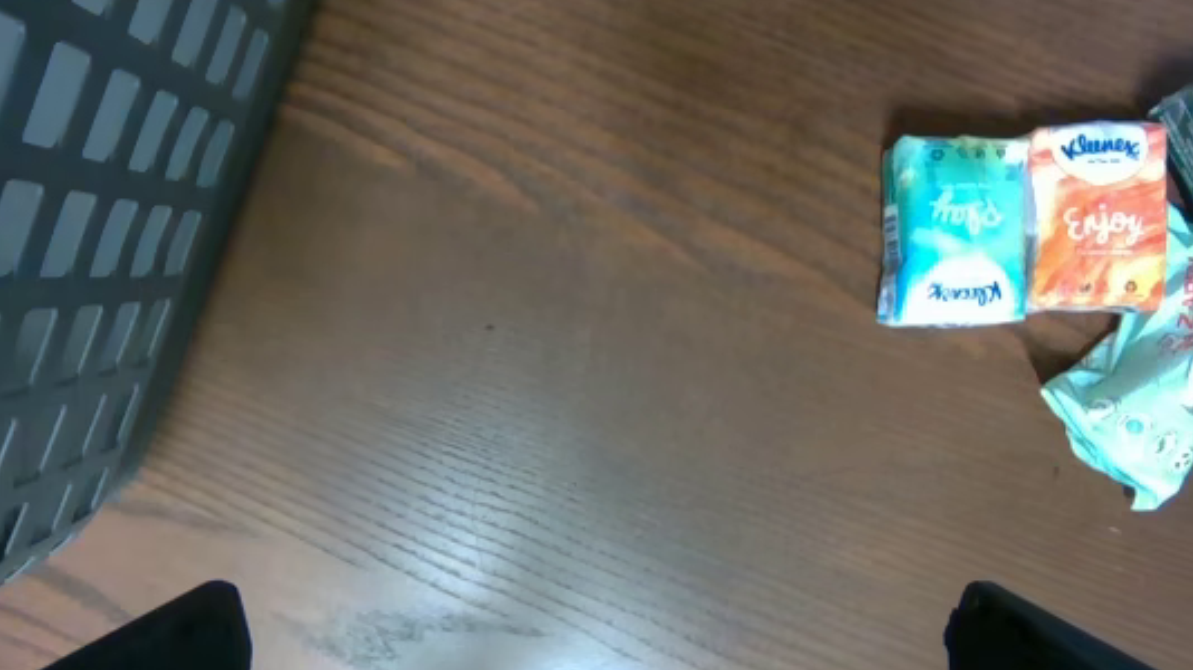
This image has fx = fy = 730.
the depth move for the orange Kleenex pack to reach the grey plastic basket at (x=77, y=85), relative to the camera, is closer
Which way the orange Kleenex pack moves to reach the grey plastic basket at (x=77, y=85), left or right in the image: left.
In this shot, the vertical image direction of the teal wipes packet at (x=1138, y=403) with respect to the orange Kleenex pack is down.
